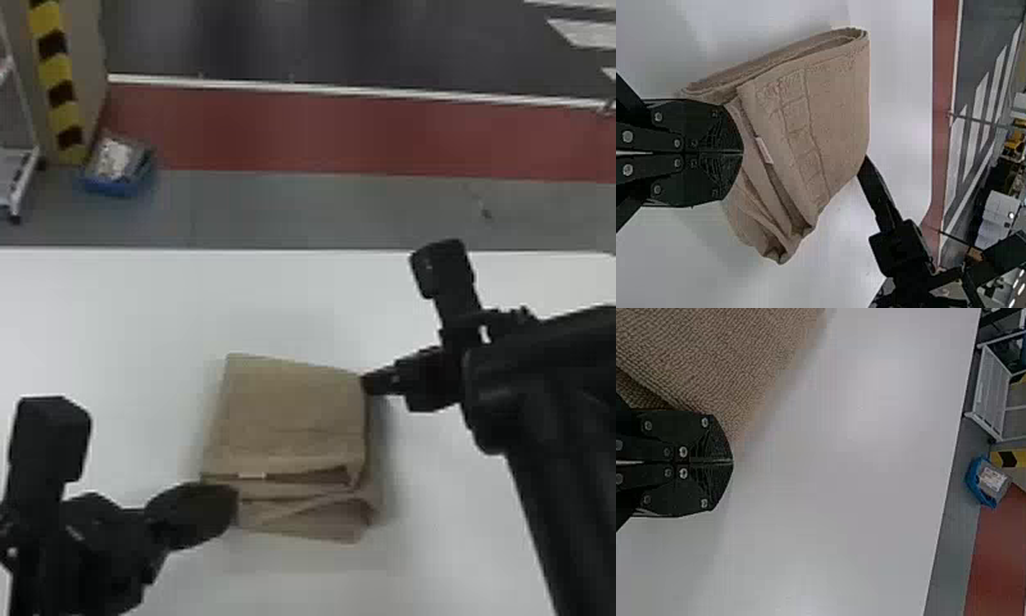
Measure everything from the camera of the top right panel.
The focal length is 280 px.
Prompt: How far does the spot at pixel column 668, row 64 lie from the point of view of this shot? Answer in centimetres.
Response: 20 centimeters

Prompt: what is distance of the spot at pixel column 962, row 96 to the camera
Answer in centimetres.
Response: 357 centimeters

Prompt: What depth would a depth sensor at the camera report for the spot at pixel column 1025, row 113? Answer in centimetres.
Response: 664 centimeters

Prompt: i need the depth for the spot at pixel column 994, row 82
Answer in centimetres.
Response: 481 centimeters

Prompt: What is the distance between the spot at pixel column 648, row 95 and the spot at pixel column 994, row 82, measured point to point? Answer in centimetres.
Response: 579 centimeters

